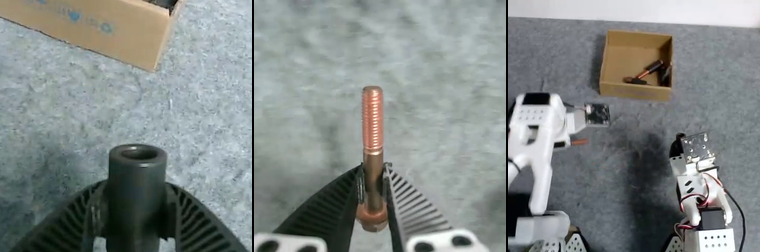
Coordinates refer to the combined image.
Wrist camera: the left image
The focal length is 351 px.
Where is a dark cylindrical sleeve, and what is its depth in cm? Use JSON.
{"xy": [136, 197], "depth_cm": 11.4}
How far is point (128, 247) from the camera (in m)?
0.118
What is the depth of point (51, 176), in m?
0.190
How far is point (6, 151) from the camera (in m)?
0.194
